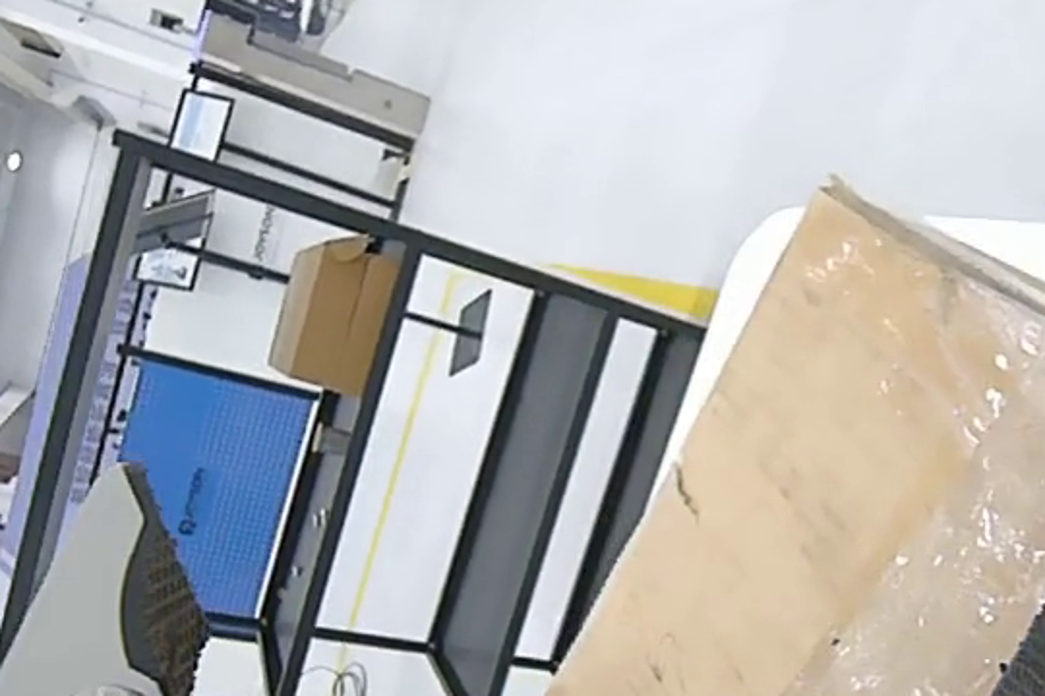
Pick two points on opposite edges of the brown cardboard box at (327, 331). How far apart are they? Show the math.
True size ≈ 21.4 cm
Endpoints: (312, 382), (355, 238)
Size in the image = sqrt((355 - 312)^2 + (382 - 238)^2) = 150 px
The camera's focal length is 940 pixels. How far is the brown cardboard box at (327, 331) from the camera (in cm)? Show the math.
Depth = focal length * true size / size in the image = 940 * 21.4 / 150 = 134.1 cm
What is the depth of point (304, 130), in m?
4.097
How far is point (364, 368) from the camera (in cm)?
132.5
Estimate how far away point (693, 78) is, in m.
2.060
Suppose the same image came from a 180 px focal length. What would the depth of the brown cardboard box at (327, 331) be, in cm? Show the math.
Depth = focal length * true size / size in the image = 180 * 21.4 / 150 = 25.7 cm
